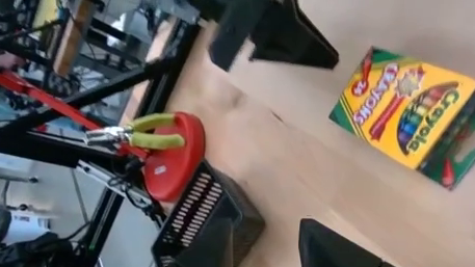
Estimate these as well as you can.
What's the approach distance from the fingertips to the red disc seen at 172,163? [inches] 15.5in
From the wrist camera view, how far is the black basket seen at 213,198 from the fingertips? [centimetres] 32.9cm
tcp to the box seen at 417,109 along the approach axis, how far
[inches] 6.1in
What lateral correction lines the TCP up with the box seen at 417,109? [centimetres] right by 12.1cm
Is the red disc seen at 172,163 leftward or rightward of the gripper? left
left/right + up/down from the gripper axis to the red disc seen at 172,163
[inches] left by 4.5in and down by 4.2in
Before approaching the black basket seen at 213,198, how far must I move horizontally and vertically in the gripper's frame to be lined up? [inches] left by 1.7in and down by 4.9in
